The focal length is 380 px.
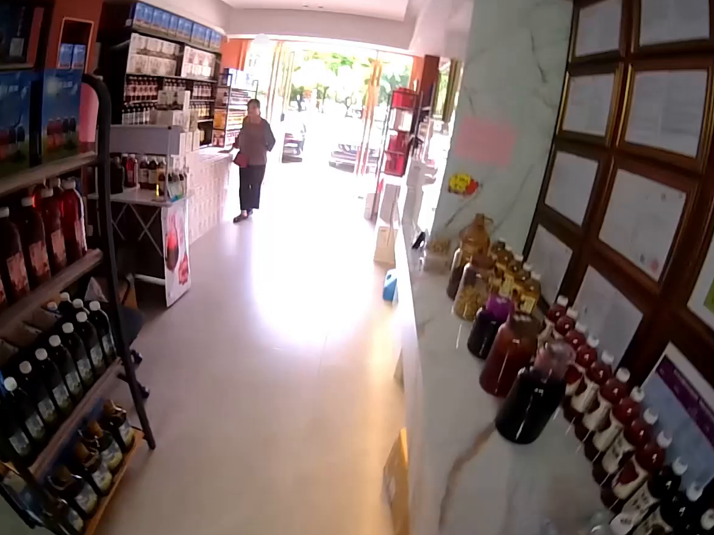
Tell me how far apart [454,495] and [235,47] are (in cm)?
533.8

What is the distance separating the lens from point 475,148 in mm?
1623

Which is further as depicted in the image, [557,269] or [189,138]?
[189,138]

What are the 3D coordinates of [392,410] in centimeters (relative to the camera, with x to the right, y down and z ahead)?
(22.0, 89.0, 221.6)

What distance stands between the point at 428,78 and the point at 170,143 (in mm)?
2979

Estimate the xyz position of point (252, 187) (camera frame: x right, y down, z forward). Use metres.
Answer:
(-1.209, -0.919, 4.170)

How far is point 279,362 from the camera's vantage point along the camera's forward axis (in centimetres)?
212.7

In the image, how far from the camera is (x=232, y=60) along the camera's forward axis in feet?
14.218

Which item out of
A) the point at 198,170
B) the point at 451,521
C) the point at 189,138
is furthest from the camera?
the point at 198,170

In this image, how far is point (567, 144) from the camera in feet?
4.503

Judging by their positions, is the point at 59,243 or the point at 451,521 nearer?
the point at 451,521

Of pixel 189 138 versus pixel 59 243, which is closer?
pixel 59 243

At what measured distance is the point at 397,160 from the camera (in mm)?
4222

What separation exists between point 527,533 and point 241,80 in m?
5.659

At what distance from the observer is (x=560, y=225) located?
143.0cm

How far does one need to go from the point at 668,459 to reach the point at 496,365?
58.1 centimetres

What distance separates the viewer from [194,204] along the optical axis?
334.5 cm

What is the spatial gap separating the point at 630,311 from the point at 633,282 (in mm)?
93

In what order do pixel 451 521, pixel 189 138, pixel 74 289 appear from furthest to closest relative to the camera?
pixel 189 138
pixel 74 289
pixel 451 521

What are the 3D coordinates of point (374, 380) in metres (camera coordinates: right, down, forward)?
(0.110, 0.701, 2.258)

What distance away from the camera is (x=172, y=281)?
2406 mm

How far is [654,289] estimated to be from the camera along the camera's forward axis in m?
0.830

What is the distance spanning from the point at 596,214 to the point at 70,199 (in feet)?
5.757
